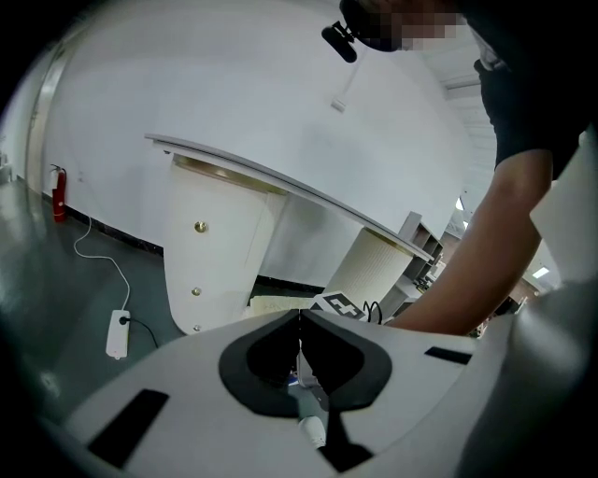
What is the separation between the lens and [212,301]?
1.405 feet

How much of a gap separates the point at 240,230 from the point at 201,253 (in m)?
0.13

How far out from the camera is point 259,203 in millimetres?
345

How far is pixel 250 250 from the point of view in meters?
0.41

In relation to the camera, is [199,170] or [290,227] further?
[290,227]

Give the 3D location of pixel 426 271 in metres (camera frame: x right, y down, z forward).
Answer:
(1.559, 0.372, 1.373)

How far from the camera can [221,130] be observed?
21.76 inches

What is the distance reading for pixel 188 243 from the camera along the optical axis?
0.31 m

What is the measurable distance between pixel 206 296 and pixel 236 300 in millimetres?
117

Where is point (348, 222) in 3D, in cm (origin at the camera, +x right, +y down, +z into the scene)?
(35.1, -13.4, 98.9)

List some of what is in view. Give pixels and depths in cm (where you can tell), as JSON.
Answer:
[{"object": "power strip", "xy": [117, 332]}, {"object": "white cabinet", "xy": [215, 243], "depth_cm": 33.3}]

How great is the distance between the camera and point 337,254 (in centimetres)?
108.8

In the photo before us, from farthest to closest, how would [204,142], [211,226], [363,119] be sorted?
[363,119] → [204,142] → [211,226]

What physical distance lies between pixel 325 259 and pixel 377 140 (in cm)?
92.5

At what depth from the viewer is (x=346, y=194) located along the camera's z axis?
2.814 ft

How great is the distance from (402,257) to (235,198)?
637 mm

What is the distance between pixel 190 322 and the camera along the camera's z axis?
43.1 centimetres

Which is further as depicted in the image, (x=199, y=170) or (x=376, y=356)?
(x=199, y=170)
